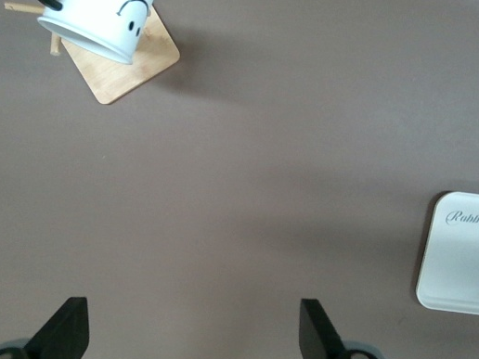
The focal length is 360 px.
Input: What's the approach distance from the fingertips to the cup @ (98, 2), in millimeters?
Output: 149
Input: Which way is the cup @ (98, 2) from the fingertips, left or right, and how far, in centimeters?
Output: left 8.7
